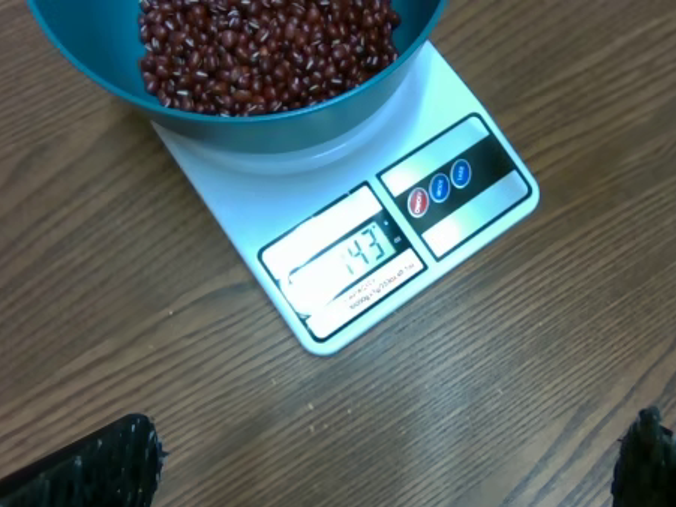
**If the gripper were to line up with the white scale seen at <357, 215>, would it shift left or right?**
Left.

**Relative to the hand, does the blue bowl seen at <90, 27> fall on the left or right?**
Left.

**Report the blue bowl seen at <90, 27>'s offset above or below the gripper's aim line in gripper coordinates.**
Up by 3.0 inches.

